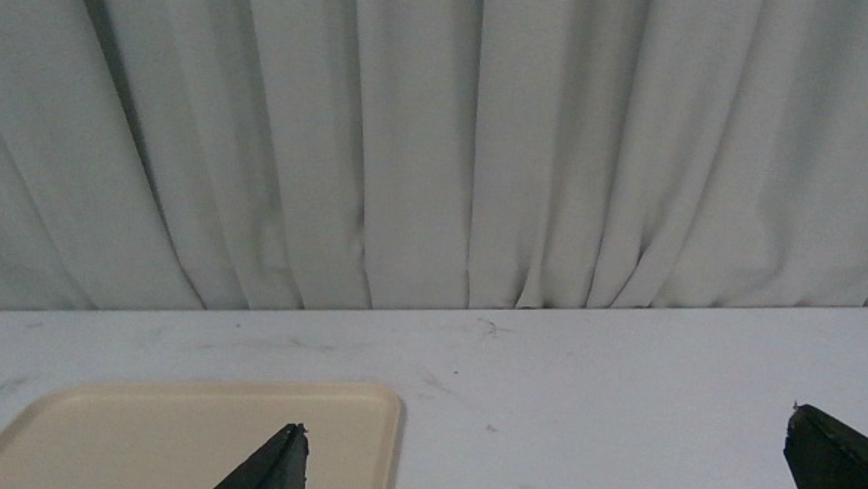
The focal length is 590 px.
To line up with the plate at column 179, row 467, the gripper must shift left.
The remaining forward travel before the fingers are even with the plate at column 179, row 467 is 23.4 cm.
